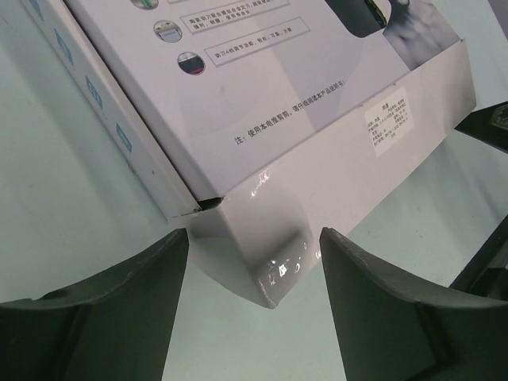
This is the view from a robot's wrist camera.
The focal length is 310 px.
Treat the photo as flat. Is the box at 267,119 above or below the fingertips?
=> The box at 267,119 appears above the fingertips in the photo.
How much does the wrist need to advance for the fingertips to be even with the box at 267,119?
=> The box at 267,119: 3.9 cm.
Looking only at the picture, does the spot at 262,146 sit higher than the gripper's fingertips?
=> Yes.
